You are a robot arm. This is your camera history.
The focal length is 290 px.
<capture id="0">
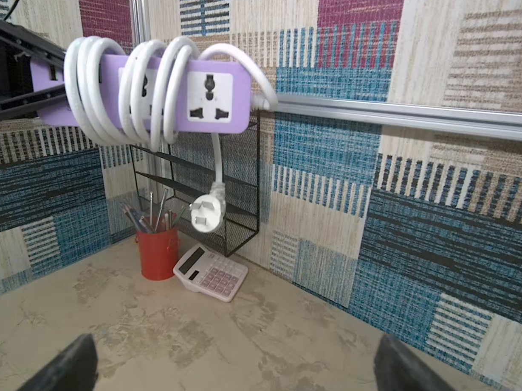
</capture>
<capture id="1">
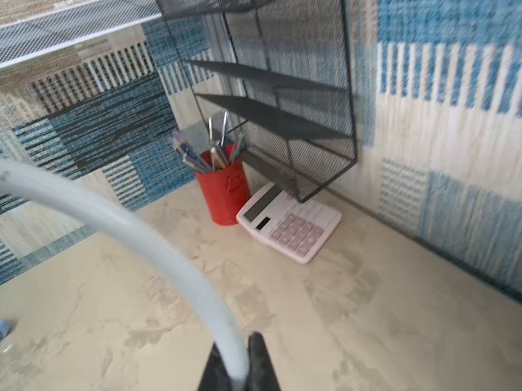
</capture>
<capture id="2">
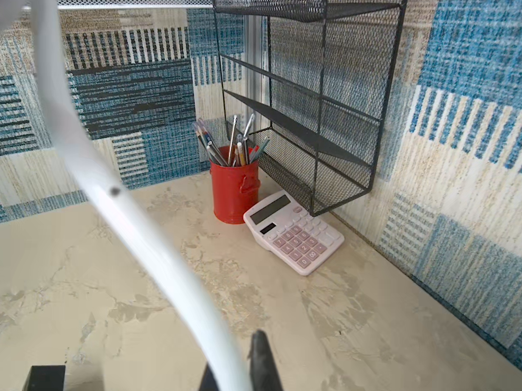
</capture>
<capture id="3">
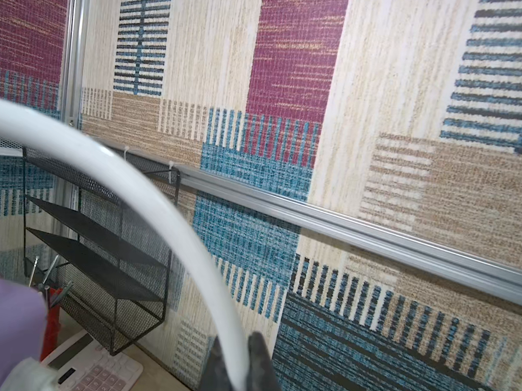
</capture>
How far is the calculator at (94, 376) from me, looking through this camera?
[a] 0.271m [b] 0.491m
b
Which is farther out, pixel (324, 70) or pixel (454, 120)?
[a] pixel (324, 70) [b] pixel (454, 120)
a
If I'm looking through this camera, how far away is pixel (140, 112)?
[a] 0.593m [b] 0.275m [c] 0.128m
a
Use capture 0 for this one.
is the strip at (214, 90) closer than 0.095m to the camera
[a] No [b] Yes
a
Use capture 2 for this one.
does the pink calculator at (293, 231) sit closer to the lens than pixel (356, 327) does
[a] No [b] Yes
a
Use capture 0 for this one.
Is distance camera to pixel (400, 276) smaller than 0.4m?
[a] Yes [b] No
b
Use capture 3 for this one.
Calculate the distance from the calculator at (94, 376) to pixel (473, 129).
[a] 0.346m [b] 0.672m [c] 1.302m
b
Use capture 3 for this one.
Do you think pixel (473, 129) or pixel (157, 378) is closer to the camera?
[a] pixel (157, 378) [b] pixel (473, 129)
b
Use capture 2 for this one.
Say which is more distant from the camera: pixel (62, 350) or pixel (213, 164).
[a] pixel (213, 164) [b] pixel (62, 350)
a
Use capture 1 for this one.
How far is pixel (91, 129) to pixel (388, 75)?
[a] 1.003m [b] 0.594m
b
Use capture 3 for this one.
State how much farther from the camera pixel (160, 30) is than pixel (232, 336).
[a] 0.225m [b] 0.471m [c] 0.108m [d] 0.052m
b
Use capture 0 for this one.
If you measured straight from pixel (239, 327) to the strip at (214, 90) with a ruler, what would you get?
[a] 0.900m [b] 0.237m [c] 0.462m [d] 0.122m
c
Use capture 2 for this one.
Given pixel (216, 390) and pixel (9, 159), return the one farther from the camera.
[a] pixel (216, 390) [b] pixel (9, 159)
b
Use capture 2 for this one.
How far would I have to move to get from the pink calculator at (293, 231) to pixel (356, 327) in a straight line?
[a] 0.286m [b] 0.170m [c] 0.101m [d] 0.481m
b
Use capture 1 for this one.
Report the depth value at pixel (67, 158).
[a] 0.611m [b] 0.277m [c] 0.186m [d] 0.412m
a
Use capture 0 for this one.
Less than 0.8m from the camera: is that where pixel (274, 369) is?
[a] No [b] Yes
b
